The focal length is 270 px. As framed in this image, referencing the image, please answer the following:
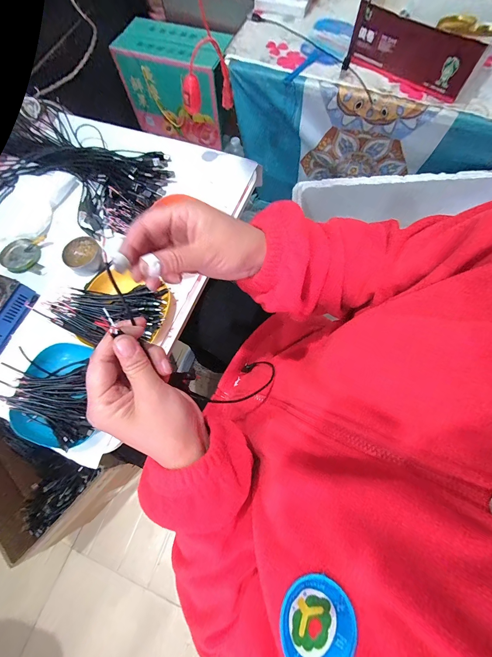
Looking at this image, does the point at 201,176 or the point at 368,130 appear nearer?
the point at 201,176

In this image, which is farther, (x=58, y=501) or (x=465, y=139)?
(x=58, y=501)

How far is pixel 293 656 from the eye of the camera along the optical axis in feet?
0.547

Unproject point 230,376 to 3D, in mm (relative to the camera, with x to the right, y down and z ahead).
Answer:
(-27, 86, 487)

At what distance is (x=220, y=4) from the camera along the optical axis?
707mm

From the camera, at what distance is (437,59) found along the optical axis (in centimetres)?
51.7

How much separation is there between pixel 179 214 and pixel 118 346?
0.403 ft

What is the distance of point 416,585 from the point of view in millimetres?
148

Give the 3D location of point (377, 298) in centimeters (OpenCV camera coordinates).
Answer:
(16.0, -3.6, 33.1)

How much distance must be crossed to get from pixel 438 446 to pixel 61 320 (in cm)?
47.4

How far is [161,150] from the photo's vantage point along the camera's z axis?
55.9cm

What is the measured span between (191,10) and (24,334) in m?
0.926

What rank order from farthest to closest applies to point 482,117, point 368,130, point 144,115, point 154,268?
point 144,115 > point 368,130 > point 482,117 > point 154,268

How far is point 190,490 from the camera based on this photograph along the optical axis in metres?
0.219

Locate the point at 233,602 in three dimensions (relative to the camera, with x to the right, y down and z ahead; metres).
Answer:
(-0.010, 0.237, 0.237)

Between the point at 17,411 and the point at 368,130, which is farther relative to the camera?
the point at 368,130

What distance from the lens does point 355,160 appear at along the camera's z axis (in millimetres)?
744

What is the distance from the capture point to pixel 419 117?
1.881 feet

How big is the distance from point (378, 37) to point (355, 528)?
0.823 metres

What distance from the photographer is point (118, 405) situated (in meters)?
0.212

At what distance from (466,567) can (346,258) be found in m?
0.260

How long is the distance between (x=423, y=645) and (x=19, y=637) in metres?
1.184

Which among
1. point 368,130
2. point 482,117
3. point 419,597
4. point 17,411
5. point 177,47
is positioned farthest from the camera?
point 177,47
